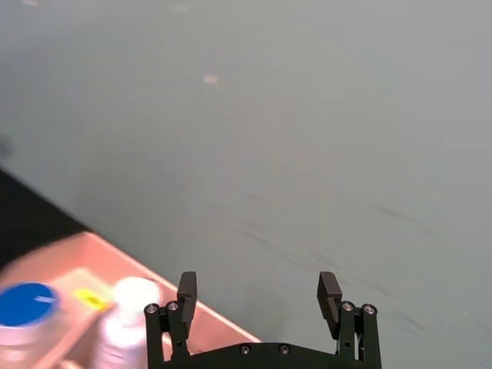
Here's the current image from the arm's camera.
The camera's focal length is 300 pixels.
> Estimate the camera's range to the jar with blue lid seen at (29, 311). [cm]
The camera is 25.7cm from the jar with blue lid seen at (29, 311).
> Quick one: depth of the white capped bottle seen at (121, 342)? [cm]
The camera is 24.6cm from the white capped bottle seen at (121, 342).
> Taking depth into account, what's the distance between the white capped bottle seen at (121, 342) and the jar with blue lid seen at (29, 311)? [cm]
About 8.7cm.
